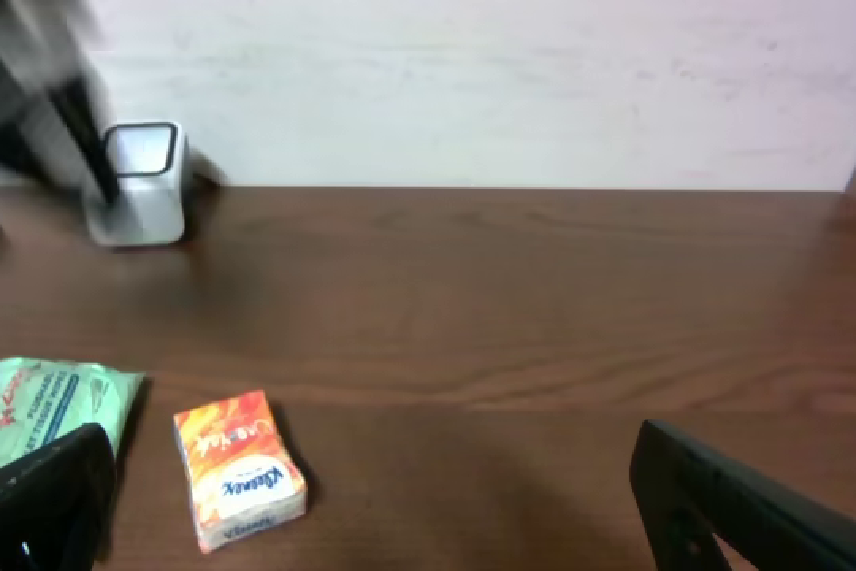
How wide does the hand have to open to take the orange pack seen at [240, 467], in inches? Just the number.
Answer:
1.9
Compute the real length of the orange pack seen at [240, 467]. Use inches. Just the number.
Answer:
2.7
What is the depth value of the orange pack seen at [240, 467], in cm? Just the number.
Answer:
24.6
